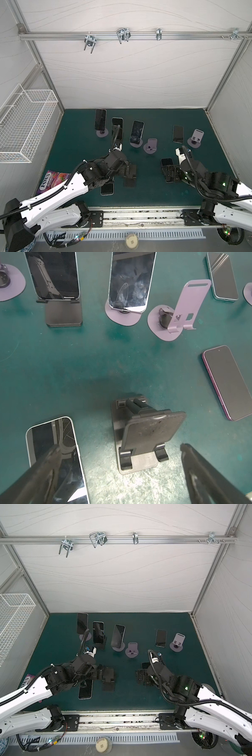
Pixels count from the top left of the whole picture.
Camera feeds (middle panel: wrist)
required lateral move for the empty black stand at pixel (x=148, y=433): Right
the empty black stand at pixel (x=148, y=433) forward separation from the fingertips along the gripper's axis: 5.5cm
